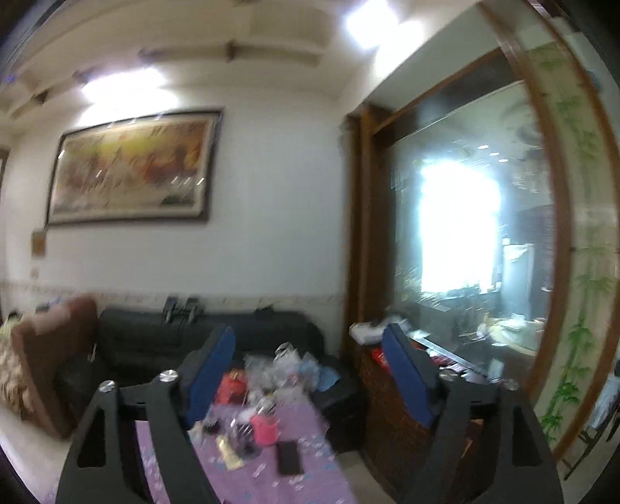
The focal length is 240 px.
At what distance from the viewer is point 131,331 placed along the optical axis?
1381mm

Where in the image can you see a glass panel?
(445, 239)

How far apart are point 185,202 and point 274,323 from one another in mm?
1165

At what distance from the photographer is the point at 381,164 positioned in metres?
1.539

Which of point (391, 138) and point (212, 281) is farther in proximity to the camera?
point (212, 281)

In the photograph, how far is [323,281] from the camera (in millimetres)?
2016

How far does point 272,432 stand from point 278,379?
68.8cm

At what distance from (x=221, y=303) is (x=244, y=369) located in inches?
24.47

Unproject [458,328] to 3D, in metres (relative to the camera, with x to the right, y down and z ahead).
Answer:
(0.743, 0.329, 0.976)

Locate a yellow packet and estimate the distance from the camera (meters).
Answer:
(229, 454), 0.544 meters

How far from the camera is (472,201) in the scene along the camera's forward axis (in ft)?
2.992

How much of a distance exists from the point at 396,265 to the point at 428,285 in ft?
1.136

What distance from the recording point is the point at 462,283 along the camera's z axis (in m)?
0.985

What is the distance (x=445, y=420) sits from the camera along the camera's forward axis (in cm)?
4.9

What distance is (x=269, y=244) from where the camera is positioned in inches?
73.69

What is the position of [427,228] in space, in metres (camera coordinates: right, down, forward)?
(0.689, -0.196, 1.256)

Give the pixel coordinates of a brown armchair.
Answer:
[46,357]

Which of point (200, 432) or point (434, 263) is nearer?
point (200, 432)

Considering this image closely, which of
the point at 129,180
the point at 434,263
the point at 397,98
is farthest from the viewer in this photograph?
the point at 129,180

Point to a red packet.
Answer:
(230, 390)

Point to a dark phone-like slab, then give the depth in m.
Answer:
[290,458], 0.564 m

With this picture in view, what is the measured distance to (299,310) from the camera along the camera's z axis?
77.69 inches
